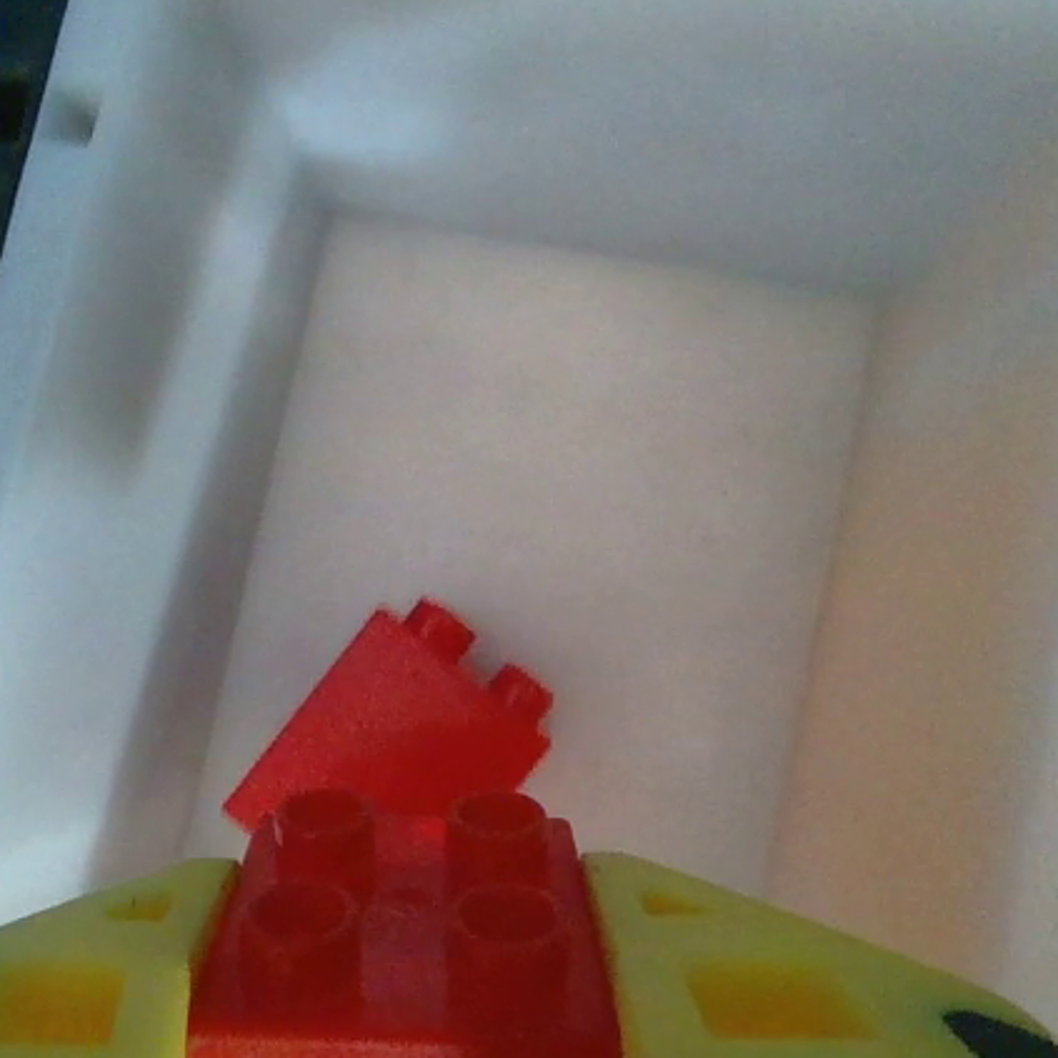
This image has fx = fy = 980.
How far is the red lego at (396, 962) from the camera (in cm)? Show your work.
Actual size ≈ 2.9 cm
Edge pixels: (206, 962), (601, 962)
Size in the image = 601 − 206 = 395 px
Depth = focal length × actual size / size in the image = 980 × 2.9 / 395 = 7.2 cm
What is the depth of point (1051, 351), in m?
0.096
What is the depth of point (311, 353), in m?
0.180
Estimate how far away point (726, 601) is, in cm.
16.5
